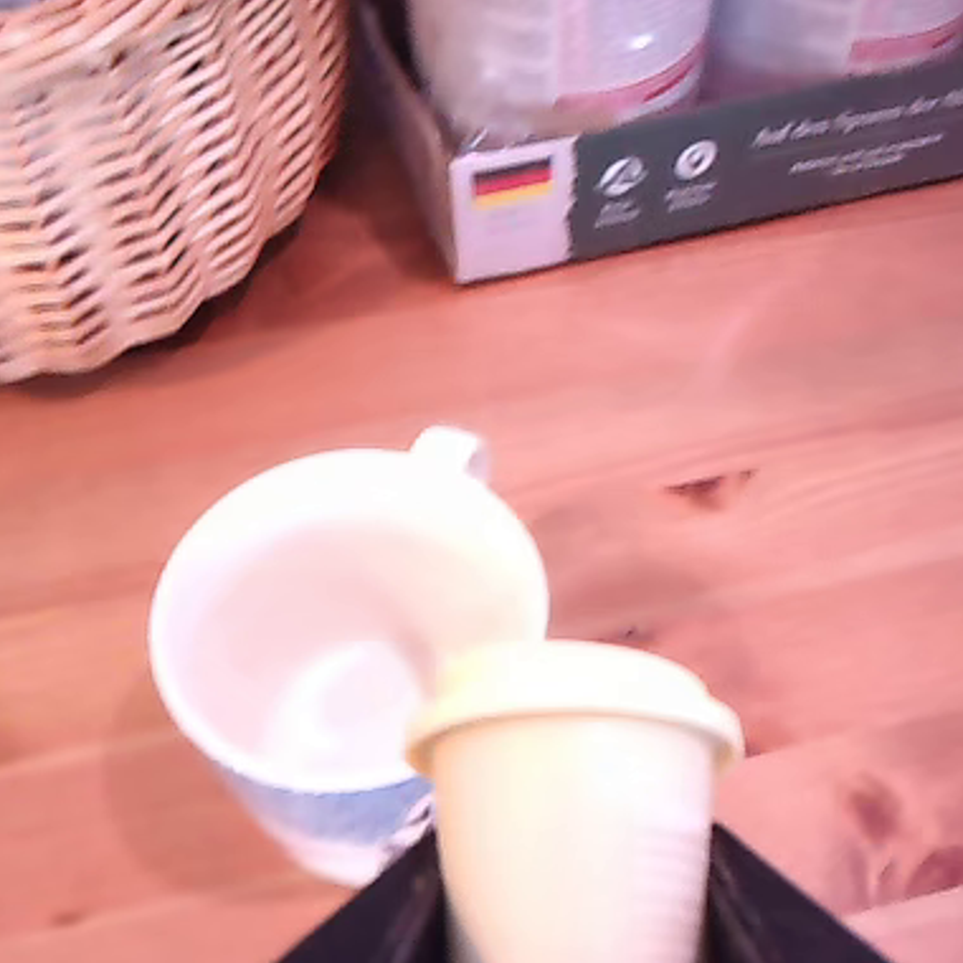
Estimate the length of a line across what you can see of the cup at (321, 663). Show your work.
Physical size ≈ 8.3 cm
Opposite edges: (215, 765), (495, 500)
Size in pixels = √((495 − 215)² + (765 − 500)²) = 386 px
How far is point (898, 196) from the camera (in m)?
0.43
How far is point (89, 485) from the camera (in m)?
0.36
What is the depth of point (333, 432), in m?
0.37
